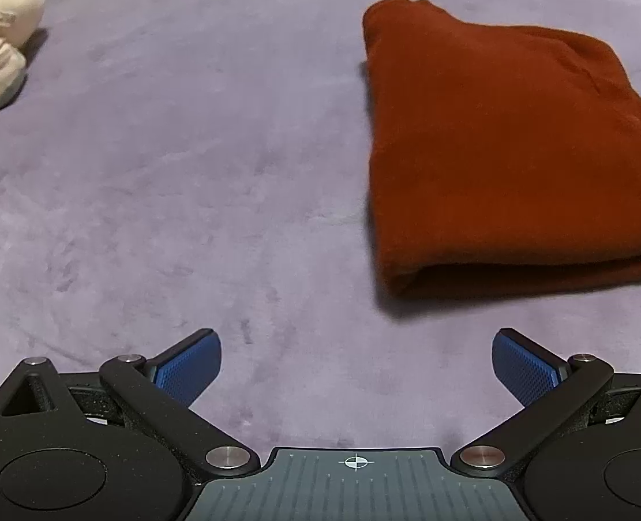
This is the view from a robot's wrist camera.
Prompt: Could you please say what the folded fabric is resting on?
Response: The folded fabric is lying on a pale purple, soft-looking cloth surface.

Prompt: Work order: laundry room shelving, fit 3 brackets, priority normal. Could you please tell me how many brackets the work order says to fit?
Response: 3 brackets

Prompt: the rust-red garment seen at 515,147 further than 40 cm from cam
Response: nope

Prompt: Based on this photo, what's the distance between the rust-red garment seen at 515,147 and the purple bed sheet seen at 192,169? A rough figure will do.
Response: Going straight from the rust-red garment seen at 515,147 to the purple bed sheet seen at 192,169 covers 24 cm.

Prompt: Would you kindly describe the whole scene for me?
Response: An open black gripper with blue pads on its fingertips is seen above a soft, pale purple surface. A folded rust-coloured piece of fabric lies at the upper right, and part of a cream-coloured object shows in the top left corner.

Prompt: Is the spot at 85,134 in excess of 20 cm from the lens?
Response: yep

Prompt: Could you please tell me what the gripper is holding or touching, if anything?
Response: Nothing; it's empty.

